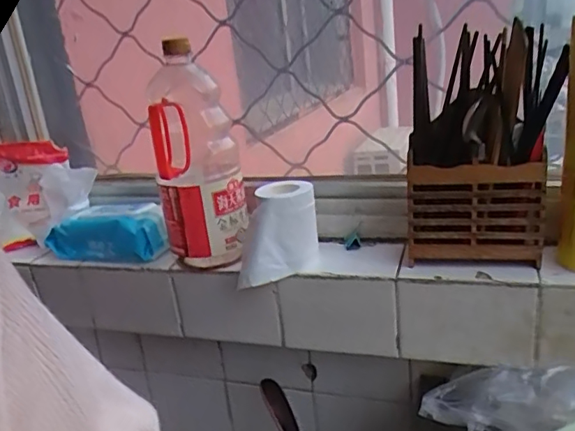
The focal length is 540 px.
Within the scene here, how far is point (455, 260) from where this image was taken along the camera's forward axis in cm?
62.6

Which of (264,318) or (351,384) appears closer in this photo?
(264,318)

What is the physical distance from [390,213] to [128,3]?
1.772ft

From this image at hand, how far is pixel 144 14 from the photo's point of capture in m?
0.852

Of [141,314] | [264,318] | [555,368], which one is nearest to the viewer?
[555,368]

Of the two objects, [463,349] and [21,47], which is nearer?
[463,349]

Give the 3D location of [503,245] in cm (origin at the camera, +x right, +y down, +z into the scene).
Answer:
(24.3, 3.3, 60.3)

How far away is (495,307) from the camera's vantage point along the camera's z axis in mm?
598

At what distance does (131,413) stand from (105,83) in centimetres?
76.1

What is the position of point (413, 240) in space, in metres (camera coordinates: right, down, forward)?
(0.150, 0.029, 0.636)

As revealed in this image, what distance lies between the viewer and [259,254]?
0.641 m

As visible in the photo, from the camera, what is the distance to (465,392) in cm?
60.2

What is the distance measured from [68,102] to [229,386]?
58.0 centimetres

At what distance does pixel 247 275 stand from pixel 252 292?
0.052 metres

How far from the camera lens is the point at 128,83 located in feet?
2.985

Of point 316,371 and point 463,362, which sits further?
point 316,371

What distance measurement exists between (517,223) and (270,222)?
0.280m

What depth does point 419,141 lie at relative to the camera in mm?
655

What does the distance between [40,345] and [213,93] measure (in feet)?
1.529

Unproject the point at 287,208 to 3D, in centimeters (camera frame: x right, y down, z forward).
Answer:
(0.0, -0.9, 65.1)

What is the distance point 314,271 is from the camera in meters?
0.663

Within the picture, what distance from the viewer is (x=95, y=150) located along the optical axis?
984 mm

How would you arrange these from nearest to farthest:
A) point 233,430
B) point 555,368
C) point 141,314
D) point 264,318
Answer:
point 555,368
point 264,318
point 141,314
point 233,430
